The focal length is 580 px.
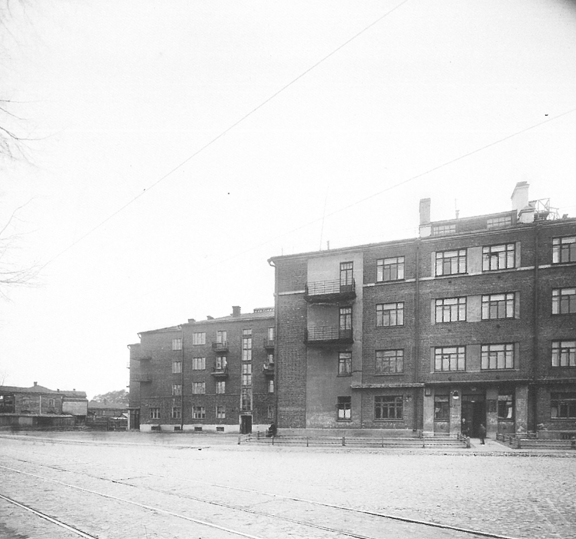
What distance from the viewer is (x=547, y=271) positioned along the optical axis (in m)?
29.7

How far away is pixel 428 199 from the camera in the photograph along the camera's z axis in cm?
3757

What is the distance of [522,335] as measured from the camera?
1186 inches

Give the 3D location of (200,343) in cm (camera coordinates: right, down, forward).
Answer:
(-864, 735, 5697)

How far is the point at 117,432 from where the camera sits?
57.1 meters

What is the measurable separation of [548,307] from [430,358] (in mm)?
6818

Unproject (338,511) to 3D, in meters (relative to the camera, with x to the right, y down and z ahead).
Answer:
(0.89, 4.31, 10.28)

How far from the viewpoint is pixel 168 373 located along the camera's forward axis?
58.3 m

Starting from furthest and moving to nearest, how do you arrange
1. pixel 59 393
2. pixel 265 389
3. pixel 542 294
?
pixel 59 393 → pixel 265 389 → pixel 542 294

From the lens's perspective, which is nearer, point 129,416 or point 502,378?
point 502,378

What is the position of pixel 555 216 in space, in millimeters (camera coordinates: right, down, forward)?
(14825, -2970, 31779)

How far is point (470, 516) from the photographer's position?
9852 millimetres

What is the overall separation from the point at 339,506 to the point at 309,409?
981 inches

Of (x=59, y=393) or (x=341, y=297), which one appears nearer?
(x=341, y=297)

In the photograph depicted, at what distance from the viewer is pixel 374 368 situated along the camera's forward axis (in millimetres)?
33914

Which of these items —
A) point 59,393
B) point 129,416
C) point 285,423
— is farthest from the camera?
point 59,393

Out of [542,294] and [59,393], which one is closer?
[542,294]

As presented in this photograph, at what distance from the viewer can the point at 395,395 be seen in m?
33.2

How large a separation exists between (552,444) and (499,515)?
61.3 ft

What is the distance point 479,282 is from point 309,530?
82.6 feet

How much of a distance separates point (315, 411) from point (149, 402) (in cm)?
2921

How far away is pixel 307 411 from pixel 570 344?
50.3ft

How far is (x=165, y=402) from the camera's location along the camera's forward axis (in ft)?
190
